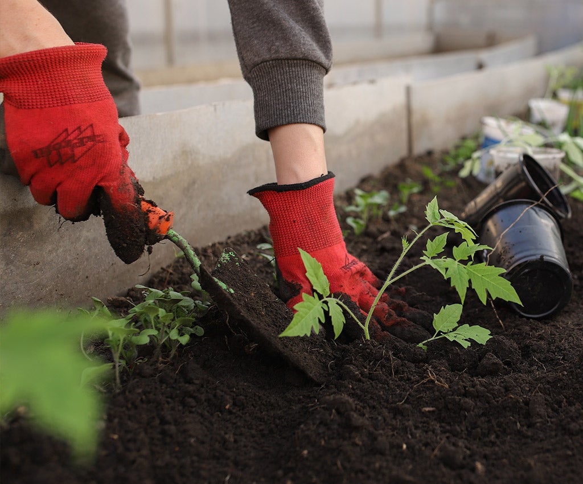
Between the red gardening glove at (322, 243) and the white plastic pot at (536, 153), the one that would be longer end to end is the red gardening glove.
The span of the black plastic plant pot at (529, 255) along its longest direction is 13.0 centimeters.
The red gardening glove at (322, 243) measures 8.5 centimeters across.
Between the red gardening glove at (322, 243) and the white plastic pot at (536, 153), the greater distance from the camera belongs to the white plastic pot.
